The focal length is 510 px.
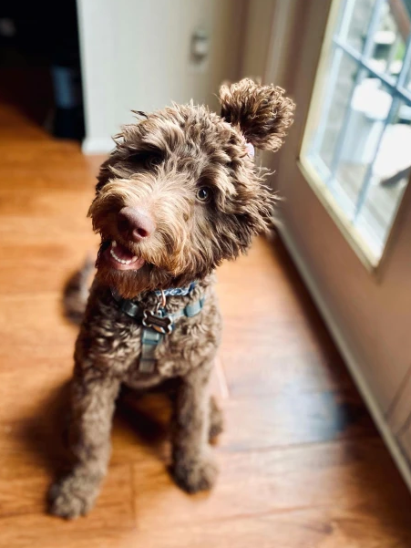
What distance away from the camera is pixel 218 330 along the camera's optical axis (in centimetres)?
100

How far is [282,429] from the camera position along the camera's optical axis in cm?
131

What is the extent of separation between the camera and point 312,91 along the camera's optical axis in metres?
1.59

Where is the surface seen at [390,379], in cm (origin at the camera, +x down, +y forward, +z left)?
(26, 130, -46)

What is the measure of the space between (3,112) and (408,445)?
2.36m

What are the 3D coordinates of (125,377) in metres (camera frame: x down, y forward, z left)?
(0.20, 1.00, 0.16)

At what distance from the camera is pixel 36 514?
1.09 meters

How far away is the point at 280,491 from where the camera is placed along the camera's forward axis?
1185mm

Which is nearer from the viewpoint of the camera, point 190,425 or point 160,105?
point 190,425

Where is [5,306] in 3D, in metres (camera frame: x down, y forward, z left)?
(0.10, 1.53, 0.60)

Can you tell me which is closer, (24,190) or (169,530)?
(169,530)

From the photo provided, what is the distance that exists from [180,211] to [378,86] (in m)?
0.96

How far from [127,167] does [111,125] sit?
1.62 m

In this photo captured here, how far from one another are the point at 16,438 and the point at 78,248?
2.37 ft

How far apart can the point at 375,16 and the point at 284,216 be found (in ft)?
2.42

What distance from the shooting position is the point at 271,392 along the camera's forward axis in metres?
1.39

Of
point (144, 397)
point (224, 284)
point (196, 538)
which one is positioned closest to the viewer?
point (196, 538)

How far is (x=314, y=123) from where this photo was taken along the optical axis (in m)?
1.65

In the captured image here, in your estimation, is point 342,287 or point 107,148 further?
point 107,148

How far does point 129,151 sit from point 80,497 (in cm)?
75

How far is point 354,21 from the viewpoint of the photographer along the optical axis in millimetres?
1473

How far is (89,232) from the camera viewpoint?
1.85 metres

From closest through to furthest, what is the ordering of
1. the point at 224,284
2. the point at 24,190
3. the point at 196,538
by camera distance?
1. the point at 196,538
2. the point at 224,284
3. the point at 24,190
